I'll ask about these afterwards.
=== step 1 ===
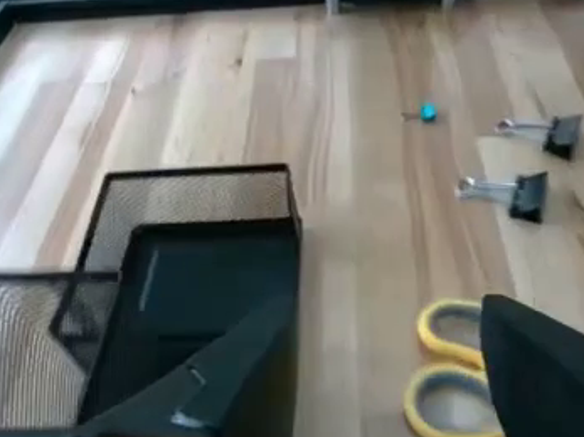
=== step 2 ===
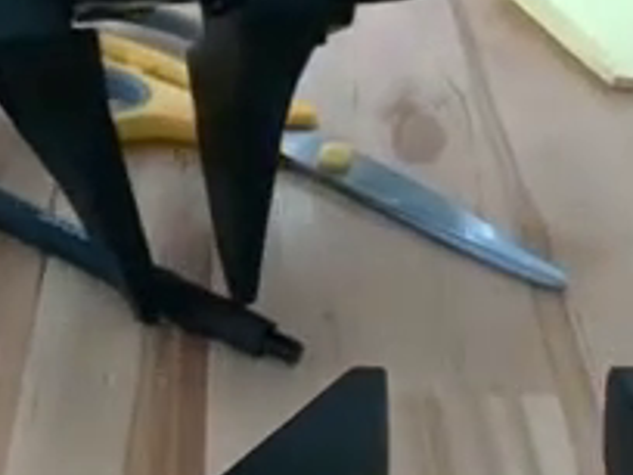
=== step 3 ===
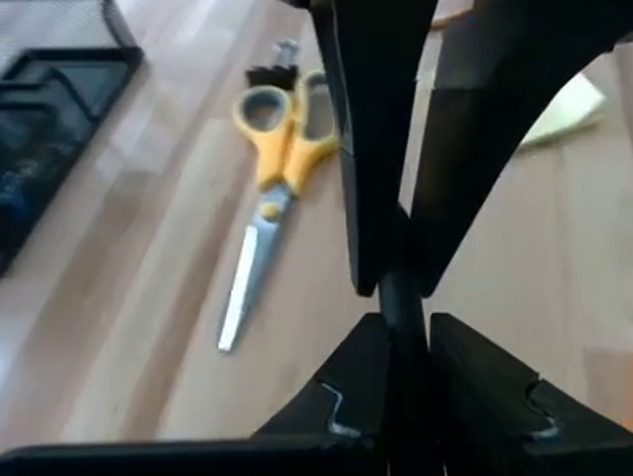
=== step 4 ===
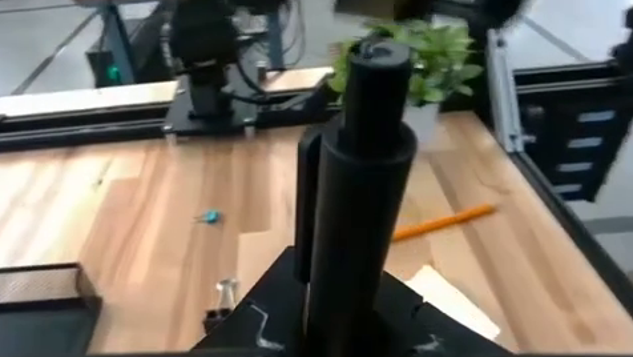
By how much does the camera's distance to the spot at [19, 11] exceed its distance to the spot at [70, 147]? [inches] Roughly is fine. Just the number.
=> 134
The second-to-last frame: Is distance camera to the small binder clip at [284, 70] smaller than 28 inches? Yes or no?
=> yes
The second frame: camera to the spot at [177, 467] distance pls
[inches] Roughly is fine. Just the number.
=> 9
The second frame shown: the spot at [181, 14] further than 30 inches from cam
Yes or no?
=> no
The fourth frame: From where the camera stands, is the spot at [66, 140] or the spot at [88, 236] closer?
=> spot at [88, 236]
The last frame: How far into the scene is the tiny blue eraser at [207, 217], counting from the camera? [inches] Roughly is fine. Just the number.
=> 18
